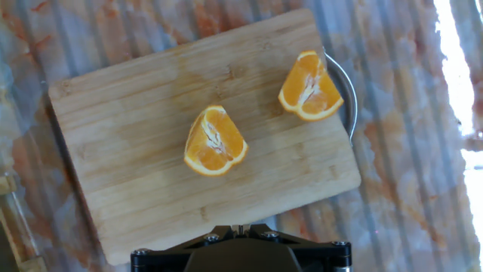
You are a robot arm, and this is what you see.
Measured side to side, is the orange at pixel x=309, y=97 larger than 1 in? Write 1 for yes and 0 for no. 1
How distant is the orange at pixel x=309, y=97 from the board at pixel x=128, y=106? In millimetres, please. It's about 219 mm.
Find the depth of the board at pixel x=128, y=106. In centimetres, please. The camera is 41.8 cm from the board at pixel x=128, y=106.
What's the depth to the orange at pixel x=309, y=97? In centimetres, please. The camera is 39.6 cm from the orange at pixel x=309, y=97.
